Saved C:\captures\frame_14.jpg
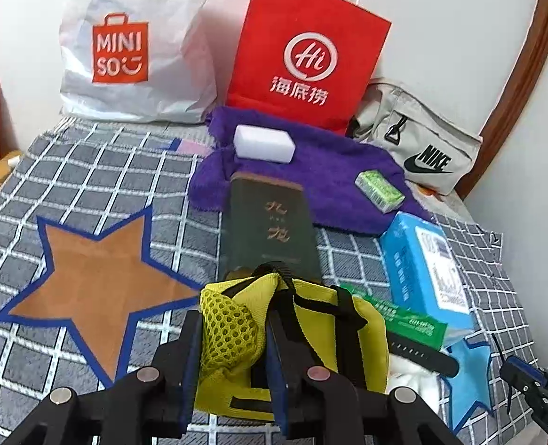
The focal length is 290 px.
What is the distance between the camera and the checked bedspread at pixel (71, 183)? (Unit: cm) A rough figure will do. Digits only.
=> 28
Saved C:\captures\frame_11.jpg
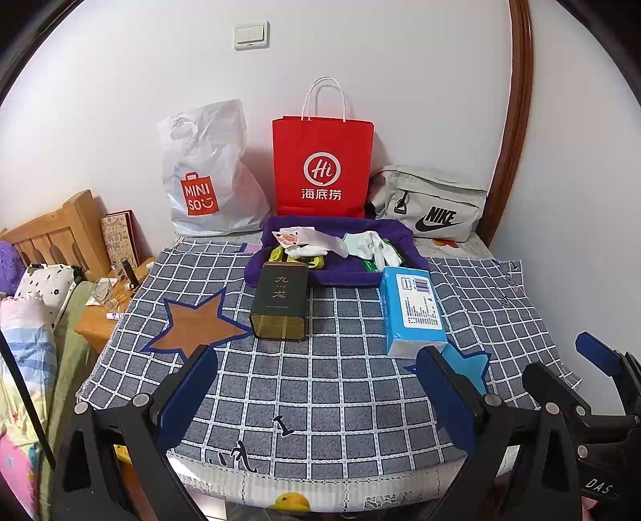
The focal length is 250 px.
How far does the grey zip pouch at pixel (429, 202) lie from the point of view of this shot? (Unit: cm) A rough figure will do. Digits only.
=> 56
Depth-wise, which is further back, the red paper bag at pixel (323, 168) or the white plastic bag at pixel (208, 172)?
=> red paper bag
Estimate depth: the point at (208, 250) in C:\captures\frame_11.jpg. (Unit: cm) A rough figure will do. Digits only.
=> 53
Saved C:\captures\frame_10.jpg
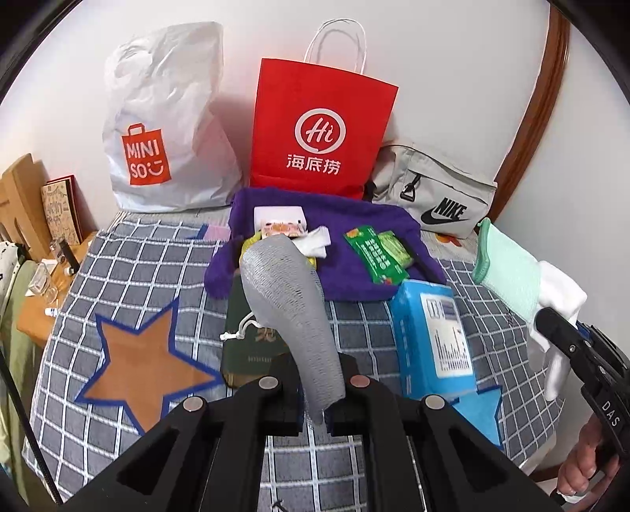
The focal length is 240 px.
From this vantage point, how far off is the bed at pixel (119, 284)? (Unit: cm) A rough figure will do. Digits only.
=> 27
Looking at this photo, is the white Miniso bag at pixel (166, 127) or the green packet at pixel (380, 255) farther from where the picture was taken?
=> green packet
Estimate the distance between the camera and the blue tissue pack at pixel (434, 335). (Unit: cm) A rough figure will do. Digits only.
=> 25
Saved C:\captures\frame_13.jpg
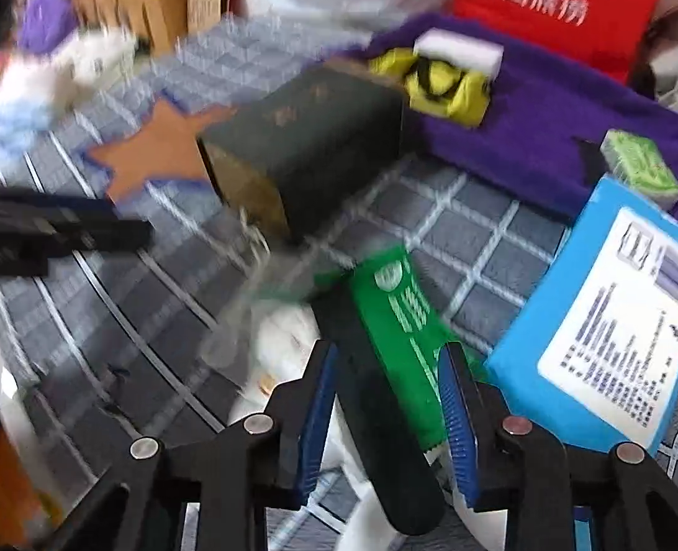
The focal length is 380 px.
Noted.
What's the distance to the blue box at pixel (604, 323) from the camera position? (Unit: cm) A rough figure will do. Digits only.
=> 13
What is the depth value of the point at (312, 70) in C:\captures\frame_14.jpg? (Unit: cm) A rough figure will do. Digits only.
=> 43
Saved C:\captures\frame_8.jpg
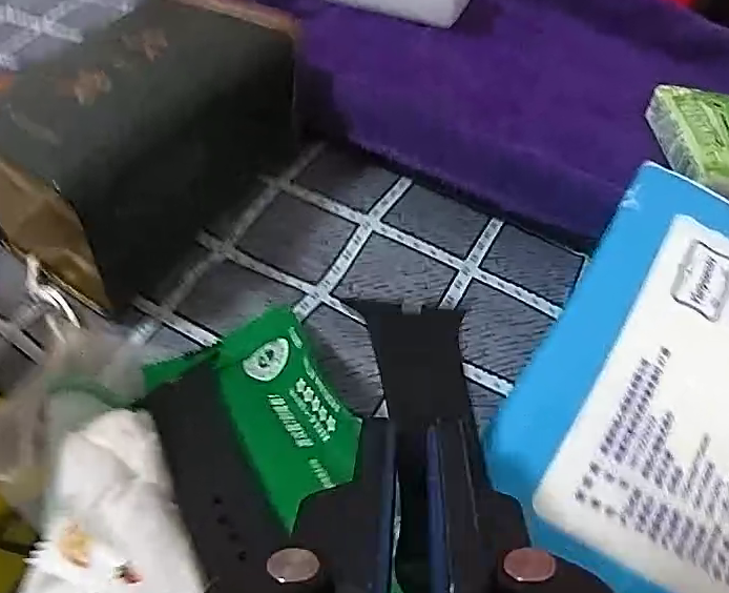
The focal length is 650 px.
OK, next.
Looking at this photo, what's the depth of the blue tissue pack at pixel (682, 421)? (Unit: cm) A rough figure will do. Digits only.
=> 15
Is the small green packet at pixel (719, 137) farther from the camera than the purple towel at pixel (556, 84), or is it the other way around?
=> purple towel
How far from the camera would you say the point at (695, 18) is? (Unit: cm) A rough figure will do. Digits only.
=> 34
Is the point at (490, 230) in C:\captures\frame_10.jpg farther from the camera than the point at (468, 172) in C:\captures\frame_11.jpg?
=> No.
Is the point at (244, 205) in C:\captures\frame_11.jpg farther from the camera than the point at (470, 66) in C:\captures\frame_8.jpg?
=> Yes.
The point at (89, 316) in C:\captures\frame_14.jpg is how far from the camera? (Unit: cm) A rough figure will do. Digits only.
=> 19
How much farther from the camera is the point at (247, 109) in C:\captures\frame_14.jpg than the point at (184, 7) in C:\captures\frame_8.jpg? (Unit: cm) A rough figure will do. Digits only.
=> 21
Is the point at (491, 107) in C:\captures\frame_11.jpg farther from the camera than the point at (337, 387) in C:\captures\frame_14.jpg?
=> Yes.
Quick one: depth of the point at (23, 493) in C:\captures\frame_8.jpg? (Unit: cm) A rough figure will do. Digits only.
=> 15
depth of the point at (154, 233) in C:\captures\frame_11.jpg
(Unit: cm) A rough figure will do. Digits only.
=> 74
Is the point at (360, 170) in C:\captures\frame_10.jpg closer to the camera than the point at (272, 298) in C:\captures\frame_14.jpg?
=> No.
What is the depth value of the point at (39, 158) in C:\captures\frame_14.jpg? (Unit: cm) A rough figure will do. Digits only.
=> 28
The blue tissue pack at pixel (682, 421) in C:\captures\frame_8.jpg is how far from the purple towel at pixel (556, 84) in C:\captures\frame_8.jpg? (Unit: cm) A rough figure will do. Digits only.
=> 23
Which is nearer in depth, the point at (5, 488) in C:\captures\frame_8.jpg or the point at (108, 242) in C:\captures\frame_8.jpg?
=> point at (5, 488) in C:\captures\frame_8.jpg
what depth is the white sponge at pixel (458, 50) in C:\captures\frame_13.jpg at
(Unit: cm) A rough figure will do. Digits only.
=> 30
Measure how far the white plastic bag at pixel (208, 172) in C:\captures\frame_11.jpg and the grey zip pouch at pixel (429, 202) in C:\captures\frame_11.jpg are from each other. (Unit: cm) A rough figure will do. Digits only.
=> 52
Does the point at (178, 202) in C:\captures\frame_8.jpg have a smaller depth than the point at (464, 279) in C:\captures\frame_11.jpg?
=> Yes.
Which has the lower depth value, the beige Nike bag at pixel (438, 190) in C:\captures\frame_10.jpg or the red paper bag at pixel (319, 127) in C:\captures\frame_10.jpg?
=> red paper bag
